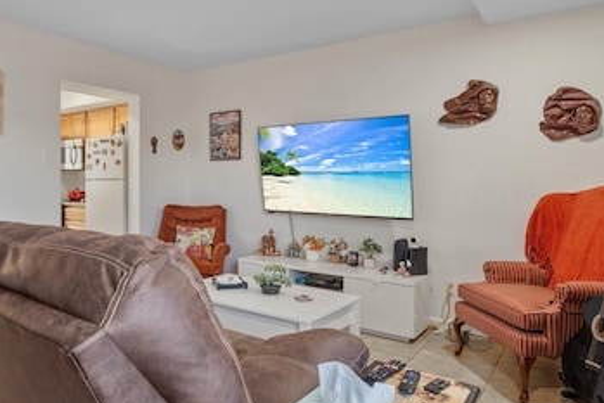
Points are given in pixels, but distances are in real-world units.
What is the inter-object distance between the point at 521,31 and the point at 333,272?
7.16 feet

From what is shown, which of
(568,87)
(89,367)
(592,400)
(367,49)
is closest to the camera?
(89,367)

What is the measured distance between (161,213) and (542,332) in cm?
352

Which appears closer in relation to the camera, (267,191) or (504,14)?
(504,14)

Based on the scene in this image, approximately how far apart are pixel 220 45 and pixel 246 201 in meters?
1.54

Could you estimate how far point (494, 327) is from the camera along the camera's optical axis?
2.64m

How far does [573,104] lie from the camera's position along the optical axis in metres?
3.18

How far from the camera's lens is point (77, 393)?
74cm

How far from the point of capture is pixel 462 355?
311 centimetres

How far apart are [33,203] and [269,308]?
220cm

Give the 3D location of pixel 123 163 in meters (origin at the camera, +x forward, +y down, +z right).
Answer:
(4.54, -0.40, -1.90)

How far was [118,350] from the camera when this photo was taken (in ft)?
2.28

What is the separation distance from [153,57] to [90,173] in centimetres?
155

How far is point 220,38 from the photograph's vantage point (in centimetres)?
380

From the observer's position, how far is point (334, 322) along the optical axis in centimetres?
273

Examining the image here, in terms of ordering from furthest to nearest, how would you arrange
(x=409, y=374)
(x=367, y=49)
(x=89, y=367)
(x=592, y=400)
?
(x=367, y=49)
(x=592, y=400)
(x=409, y=374)
(x=89, y=367)

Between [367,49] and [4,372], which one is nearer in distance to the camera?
[4,372]

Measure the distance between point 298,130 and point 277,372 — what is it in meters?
3.11

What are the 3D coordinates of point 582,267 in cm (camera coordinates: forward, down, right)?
(269, 36, 151)

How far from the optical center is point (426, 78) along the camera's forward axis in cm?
367

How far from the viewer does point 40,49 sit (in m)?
3.40

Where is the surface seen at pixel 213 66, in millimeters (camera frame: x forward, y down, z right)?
(4729, -1449, -975)
